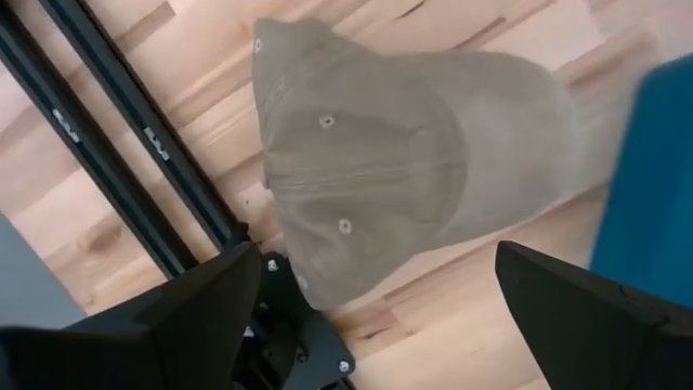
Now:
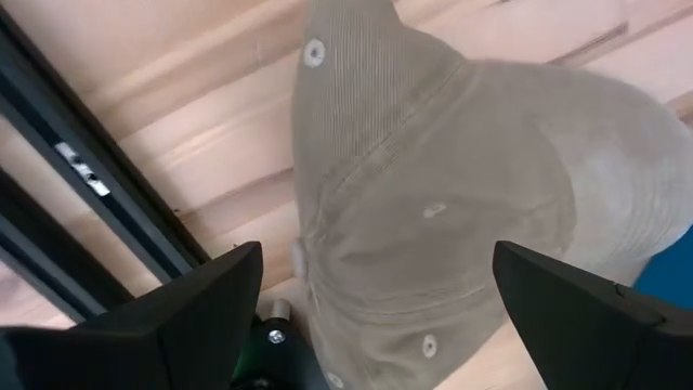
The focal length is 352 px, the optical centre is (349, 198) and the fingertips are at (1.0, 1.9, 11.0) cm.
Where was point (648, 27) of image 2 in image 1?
[519, 17]
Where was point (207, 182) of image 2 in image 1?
[228, 155]
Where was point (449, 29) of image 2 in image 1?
[372, 37]
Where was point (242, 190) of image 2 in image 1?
[248, 160]
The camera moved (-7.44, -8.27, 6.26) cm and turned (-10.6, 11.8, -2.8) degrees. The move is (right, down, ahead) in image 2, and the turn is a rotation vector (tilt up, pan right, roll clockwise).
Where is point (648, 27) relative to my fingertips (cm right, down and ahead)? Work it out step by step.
In image 1: (519, 17)
Lens distortion: small
Corrected for the turn = (519, 17) rotated by (10.6, -11.8, 2.8) degrees = (461, -48)
Shift in x = 461 - 648 = -187 px
Pixels from centre = 461 - 349 = 112 px
Depth = (focal length × move right - pixels from centre × move ahead) / shift = (352 × (-7.44) - 112 × 6.26) / (-187) = (-2618.88 - 701.12) / (-187) = -3320 / (-187) = 17.8 cm
Right of the camera ≈ 15.3 cm
Down from the camera ≈ -8.7 cm
From the fingertips = (right, down, depth) - fingertips = (15.3, -8.7, 17.8) - (1.0, 1.9, 11.0) = (14.3, -10.6, 6.8) cm
Would the fingertips close on that exact spot? no
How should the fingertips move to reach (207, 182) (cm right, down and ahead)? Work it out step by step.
In image 1: (228, 155)
Lens distortion: small
Corrected for the turn = (228, 155) rotated by (10.6, -11.8, 2.8) degrees = (136, 69)
Shift in y = 69 - 182 = -113 px
Pixels from centre = 69 - 198 = -129 px
Depth = (focal length × move down - pixels from centre × move ahead) / shift = (352 × (-8.27) - (-129) × 6.26) / (-113) = (-2911.04 - (-807.54)) / (-113) = -2103.5 / (-113) = 18.6 cm
Right of the camera = (x - centre x) × depth / focal length = (207 - 349) × 18.6 / 352 = -7.5 cm
Down from the camera = (y - centre y) × depth / focal length = (182 - 198) × 18.6 / 352 = -0.8 cm
From the fingertips = (right, down, depth) - fingertips = (-7.5, -0.8, 18.6) - (1.0, 1.9, 11.0) = (-8.5, -2.7, 7.6) cm
Would the fingertips close on that exact spot? no
